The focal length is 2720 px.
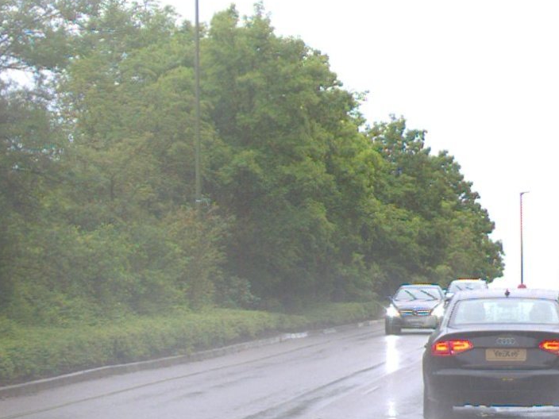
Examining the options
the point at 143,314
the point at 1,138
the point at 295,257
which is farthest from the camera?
the point at 295,257

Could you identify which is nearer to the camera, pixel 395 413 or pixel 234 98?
pixel 395 413

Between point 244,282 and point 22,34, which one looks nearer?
point 22,34

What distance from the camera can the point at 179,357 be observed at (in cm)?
4559

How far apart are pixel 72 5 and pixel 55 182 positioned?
4.12 m

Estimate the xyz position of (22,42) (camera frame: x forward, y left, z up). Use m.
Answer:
(40.27, 3.77, 2.44)

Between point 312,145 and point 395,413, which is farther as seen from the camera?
point 312,145

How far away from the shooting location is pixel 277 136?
71.3m

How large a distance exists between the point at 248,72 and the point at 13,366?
36.4 meters

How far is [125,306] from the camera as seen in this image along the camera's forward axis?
48.1 m

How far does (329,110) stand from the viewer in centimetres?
7176

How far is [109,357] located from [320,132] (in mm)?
30343

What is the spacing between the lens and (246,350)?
53.0 metres

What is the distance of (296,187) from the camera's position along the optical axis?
7047cm

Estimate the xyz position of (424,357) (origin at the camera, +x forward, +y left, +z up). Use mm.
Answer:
(27300, -1455, -1481)

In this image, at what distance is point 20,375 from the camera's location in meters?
35.3

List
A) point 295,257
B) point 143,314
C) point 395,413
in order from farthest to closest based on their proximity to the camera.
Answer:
point 295,257 > point 143,314 > point 395,413

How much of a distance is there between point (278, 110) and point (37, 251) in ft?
93.4

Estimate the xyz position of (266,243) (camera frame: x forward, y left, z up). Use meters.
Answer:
(71.90, 0.35, -0.89)

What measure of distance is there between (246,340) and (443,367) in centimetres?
2778

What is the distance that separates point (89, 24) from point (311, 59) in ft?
93.1

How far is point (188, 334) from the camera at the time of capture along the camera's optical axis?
49.6m

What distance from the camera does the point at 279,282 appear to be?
241ft
